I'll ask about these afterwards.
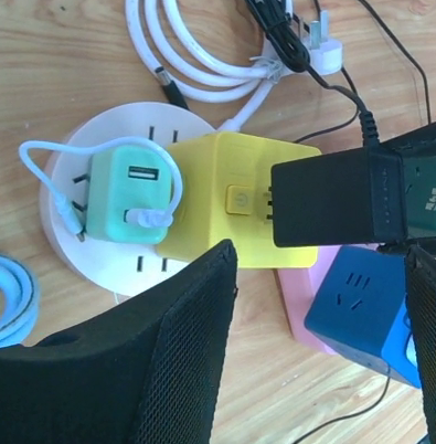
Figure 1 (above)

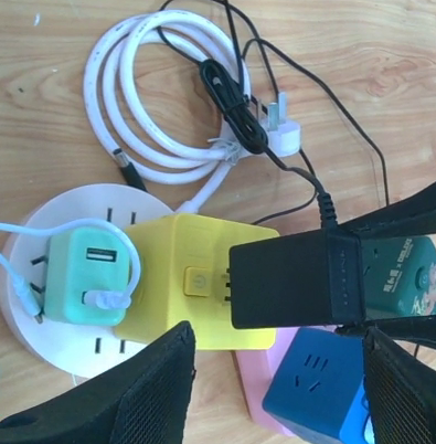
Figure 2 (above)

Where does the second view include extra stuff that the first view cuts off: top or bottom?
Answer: top
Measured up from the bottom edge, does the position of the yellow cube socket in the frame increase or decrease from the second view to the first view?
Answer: increase
